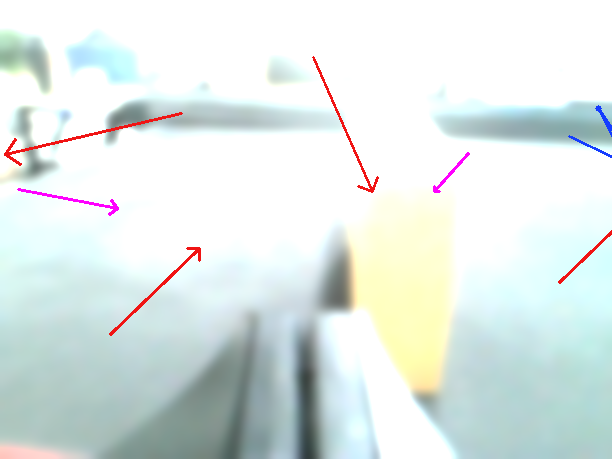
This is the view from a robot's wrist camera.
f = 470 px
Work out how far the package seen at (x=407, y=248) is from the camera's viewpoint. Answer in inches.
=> 10.5 inches
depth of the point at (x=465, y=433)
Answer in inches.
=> 10.9 inches
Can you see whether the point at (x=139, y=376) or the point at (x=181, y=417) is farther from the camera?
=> The point at (x=139, y=376)
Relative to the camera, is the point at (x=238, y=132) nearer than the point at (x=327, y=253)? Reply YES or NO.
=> NO
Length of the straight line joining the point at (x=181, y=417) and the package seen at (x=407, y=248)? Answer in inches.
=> 8.1 inches
